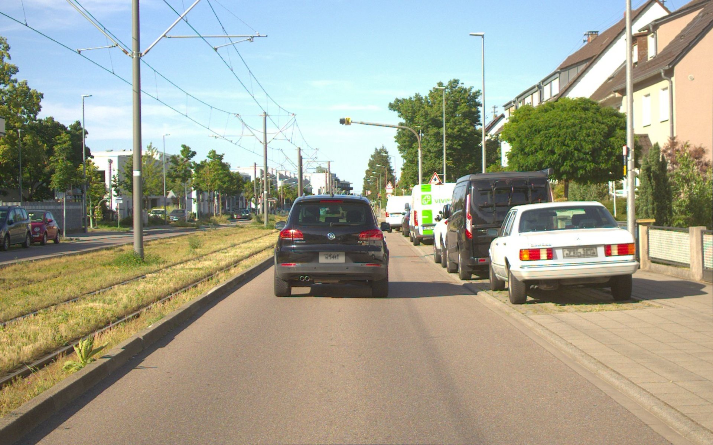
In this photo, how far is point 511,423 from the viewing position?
868 cm

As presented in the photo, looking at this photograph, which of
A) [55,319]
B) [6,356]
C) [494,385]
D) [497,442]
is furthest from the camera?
[55,319]

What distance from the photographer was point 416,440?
8037 mm

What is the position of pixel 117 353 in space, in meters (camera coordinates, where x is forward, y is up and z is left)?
(12.18, -1.29, 2.27)

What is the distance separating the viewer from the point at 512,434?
8.23 meters

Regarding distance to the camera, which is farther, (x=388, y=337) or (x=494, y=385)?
(x=388, y=337)

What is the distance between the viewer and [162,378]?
1089 cm

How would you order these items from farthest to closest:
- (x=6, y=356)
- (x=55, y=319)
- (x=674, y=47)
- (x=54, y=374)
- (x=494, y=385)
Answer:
1. (x=674, y=47)
2. (x=55, y=319)
3. (x=6, y=356)
4. (x=54, y=374)
5. (x=494, y=385)

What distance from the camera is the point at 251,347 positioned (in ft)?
43.7

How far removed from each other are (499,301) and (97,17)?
16.9 m

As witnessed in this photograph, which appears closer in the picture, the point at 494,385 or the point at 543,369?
the point at 494,385

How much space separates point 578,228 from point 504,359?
19.9ft

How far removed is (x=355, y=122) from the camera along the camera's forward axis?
62833 millimetres

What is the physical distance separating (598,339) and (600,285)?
4.96m

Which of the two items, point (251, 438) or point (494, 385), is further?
point (494, 385)

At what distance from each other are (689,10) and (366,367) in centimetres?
5503

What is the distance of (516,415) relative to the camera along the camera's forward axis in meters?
8.99

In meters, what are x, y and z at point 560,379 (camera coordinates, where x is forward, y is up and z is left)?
(10.87, -1.38, -1.77)

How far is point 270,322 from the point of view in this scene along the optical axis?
52.4 feet

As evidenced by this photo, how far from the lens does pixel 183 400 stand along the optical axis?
9.64m

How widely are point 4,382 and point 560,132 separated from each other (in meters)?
30.0

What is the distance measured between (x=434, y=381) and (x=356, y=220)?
888cm

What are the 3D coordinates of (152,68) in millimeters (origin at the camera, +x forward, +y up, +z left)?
(32628, 3824, 5181)
